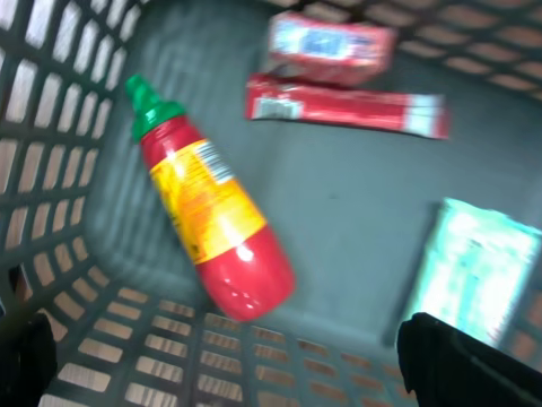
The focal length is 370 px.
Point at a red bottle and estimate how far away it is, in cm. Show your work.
Location: (235, 252)
Edge pixels: (139, 76), (267, 311)
Apparent span = sqrt((267 - 139)^2 + (311 - 76)^2) = 268 px
Physical span ≈ 18.2 cm
Distance from the camera = focal length * physical span / apparent span = 370 * 18.2 / 268 = 25.1 cm
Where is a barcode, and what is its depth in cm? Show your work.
Location: (207, 154)
Edge pixels: (201, 144), (226, 180)
Apparent span = sqrt((226 - 201)^2 + (180 - 144)^2) = 44 px
Physical span ≈ 3.0 cm
Distance from the camera = focal length * physical span / apparent span = 370 * 3.0 / 44 = 25.2 cm
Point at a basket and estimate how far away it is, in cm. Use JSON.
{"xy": [40, 146], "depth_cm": 19.4}
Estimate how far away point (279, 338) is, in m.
0.281
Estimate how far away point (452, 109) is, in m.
0.282
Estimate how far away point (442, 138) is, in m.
0.284
